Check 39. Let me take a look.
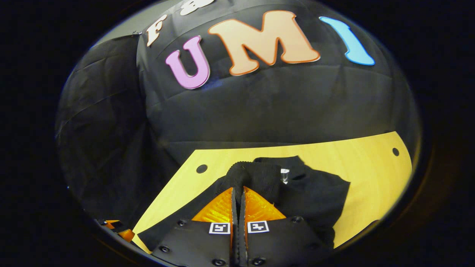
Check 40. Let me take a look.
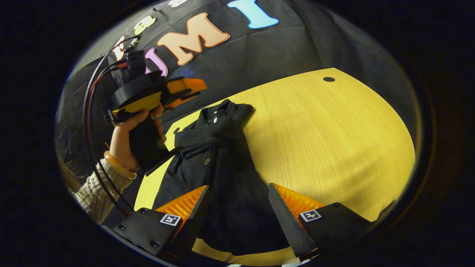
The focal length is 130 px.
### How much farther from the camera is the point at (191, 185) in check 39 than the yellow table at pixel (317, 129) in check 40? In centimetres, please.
11.1 centimeters

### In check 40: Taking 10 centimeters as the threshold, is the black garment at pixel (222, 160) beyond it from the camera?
Yep

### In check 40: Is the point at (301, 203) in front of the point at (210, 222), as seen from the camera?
Yep

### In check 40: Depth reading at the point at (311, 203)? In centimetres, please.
Approx. 8.1 centimeters

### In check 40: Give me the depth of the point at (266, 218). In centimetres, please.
Approx. 16.1 centimeters

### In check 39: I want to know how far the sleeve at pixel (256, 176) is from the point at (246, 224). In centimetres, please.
Approx. 8.9 centimeters

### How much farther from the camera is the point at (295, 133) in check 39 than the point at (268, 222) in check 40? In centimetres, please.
33.9 centimeters

